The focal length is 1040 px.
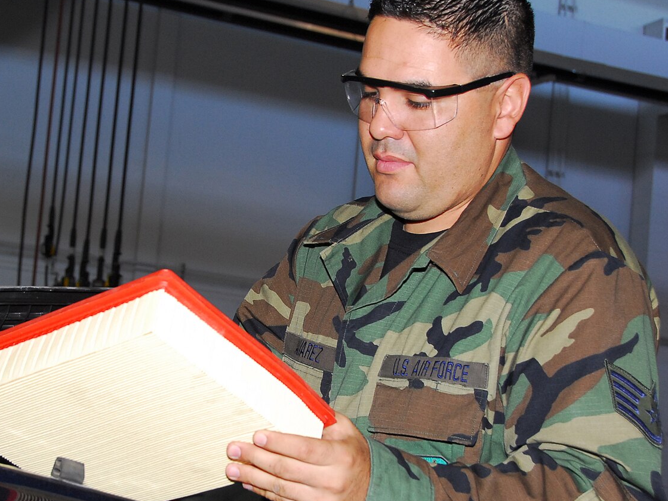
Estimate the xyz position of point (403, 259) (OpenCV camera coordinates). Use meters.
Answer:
(0.11, 0.01, 1.70)

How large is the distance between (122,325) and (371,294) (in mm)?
827

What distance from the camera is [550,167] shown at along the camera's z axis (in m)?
8.94

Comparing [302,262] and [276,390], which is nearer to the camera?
[276,390]

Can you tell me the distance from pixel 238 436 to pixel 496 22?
89 cm

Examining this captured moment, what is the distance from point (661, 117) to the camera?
363 inches

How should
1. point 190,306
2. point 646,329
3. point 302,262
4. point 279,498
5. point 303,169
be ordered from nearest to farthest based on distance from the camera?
point 190,306 → point 279,498 → point 646,329 → point 302,262 → point 303,169

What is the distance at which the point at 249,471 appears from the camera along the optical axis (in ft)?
3.32

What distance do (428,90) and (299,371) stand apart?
19.3 inches

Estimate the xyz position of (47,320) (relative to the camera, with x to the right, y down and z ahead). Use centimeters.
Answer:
(-25, 6, 90)

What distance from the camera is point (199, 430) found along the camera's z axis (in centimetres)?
96

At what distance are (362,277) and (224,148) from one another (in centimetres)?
622

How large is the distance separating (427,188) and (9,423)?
80cm

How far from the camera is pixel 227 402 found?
0.91 meters

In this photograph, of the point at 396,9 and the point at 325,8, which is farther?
the point at 325,8

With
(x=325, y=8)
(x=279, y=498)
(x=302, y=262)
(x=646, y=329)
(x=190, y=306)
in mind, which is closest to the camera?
(x=190, y=306)

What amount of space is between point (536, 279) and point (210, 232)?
641 centimetres

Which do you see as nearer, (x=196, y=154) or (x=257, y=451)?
(x=257, y=451)

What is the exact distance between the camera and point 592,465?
4.16 feet

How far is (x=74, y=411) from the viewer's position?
3.09ft

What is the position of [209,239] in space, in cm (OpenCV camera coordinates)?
(-93, -8, 773)

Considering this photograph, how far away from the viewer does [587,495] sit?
1240mm

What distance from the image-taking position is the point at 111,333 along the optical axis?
849mm
